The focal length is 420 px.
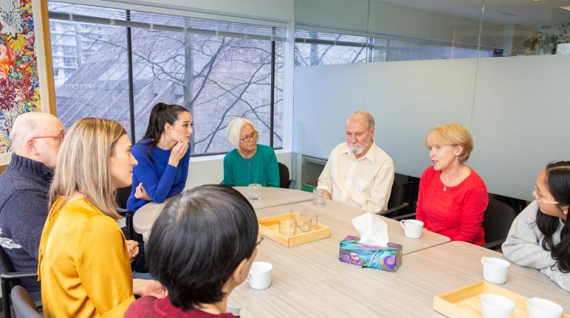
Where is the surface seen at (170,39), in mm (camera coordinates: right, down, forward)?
(-1173, -1228, 4348)

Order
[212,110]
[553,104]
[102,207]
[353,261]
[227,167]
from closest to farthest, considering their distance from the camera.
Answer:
[102,207] → [353,261] → [553,104] → [227,167] → [212,110]

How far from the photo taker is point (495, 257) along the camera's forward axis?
1.85 m

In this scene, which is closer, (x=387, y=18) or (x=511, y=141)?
(x=511, y=141)

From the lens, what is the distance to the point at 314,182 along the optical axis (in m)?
3.89

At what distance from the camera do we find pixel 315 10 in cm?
474

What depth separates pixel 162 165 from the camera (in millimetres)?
2997

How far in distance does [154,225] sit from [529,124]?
2991 mm

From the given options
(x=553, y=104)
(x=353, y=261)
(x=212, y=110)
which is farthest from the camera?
(x=212, y=110)

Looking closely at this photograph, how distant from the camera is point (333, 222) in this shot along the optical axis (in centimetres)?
231

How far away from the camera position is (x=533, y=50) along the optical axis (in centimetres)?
300

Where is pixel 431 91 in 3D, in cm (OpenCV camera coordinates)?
(126, -58, 370)

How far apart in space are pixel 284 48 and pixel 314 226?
3525 mm

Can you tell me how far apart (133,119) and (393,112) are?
257 centimetres

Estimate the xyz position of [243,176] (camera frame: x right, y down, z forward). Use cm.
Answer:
(-35, 15, 356)

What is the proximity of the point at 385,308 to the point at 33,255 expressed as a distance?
1.40 meters

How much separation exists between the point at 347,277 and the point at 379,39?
9.98 ft

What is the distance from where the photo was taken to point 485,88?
10.8 feet

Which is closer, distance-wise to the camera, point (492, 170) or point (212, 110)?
point (492, 170)

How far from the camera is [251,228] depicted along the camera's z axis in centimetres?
89

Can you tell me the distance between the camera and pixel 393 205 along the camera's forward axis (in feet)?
10.1

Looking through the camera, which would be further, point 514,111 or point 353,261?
point 514,111

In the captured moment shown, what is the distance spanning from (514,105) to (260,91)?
9.25 ft
